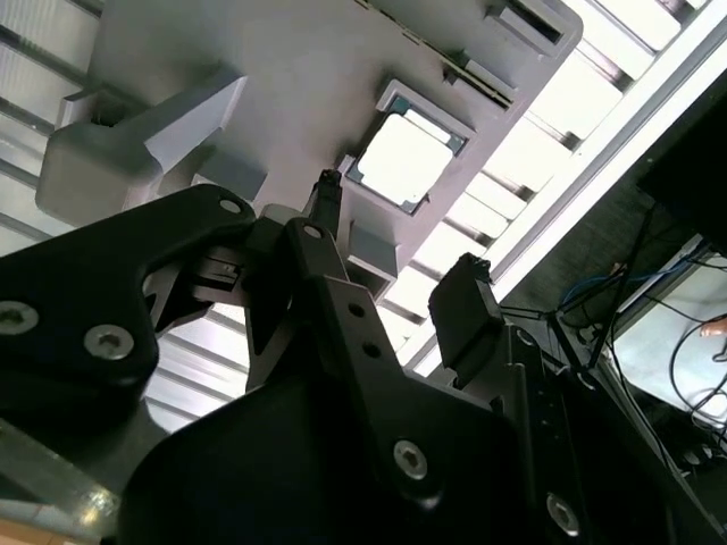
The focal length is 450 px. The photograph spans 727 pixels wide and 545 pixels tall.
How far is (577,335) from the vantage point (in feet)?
4.575

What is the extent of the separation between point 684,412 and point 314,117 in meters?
1.702

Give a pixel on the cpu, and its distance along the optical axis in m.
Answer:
[408, 158], 0.252 m

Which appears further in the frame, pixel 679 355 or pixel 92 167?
pixel 679 355

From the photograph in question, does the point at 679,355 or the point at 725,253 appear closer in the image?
the point at 725,253

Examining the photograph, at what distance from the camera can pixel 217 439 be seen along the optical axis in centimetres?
6.1

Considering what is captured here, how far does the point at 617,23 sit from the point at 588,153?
7.0cm

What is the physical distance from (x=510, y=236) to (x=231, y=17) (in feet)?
0.693

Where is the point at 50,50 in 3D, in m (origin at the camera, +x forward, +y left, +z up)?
(0.246, 0.171, 0.121)

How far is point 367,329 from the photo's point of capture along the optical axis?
0.084 meters

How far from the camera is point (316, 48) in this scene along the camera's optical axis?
0.775 feet

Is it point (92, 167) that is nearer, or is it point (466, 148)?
point (92, 167)

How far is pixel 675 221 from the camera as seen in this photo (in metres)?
1.199

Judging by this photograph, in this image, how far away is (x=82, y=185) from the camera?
131 millimetres

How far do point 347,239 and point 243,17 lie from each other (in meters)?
0.137

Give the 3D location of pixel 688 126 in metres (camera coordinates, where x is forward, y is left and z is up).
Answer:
(1.071, -0.788, 0.346)

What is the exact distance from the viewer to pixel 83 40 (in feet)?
0.795

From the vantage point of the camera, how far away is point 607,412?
101 millimetres
